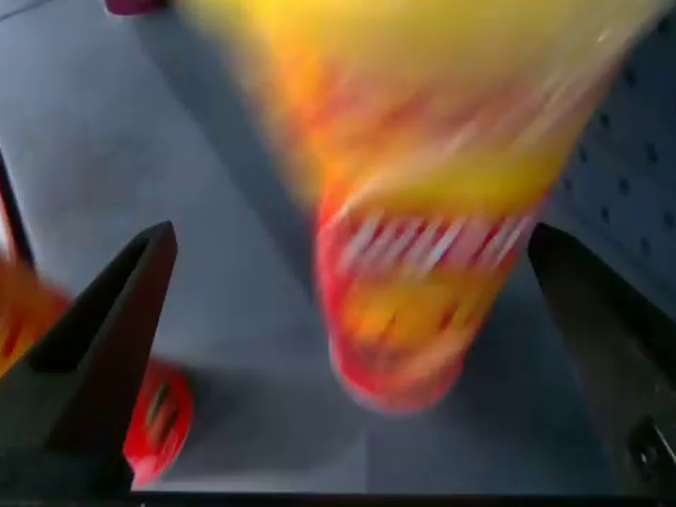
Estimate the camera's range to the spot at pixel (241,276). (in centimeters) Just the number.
26
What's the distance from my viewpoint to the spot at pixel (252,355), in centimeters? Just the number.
23
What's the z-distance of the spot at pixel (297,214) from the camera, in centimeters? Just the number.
28
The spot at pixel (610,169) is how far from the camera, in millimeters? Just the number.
239
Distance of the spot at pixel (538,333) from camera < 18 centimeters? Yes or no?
no
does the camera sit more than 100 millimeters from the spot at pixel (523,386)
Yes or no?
yes
